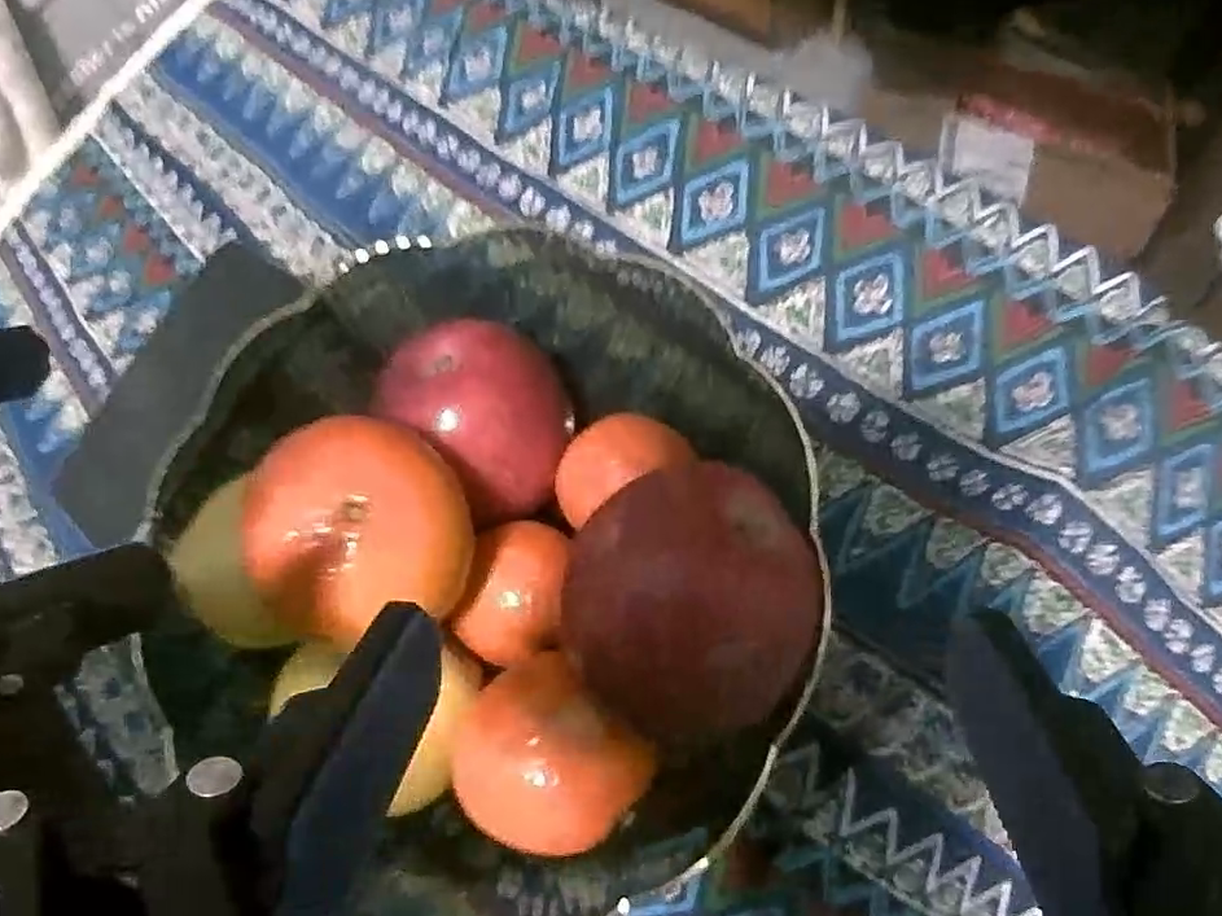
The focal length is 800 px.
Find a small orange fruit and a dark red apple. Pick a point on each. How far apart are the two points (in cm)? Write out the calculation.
Small orange fruit: at (622, 447), depth ≈ 24.9 cm
Dark red apple: at (478, 389), depth ≈ 24.3 cm
Difference across the image ≈ 4.8 cm
Depth difference = 24.9 - 24.3 = 0.6 cm
Distance = √(difference across the image² + depth difference²) = √(4.8² + 0.6²) = 4.8 cm
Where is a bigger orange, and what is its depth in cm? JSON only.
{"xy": [355, 517], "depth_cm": 18.7}
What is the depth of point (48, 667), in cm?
9.3
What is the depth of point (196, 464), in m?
0.26
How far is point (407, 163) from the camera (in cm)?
35.0
